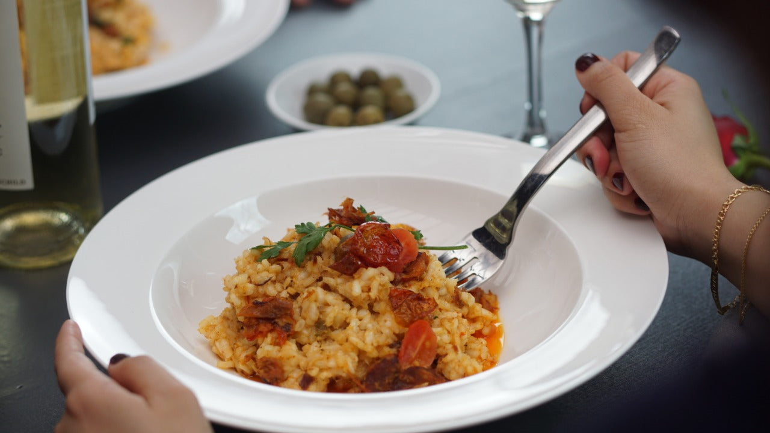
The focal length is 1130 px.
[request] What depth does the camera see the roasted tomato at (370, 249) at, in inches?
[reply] About 19.8 in.
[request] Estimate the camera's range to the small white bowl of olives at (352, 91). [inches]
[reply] About 29.1 in.
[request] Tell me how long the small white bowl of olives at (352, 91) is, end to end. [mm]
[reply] About 115 mm.
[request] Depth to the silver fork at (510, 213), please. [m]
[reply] About 0.547 m.
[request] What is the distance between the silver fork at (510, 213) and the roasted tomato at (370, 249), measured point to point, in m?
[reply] About 0.083 m.
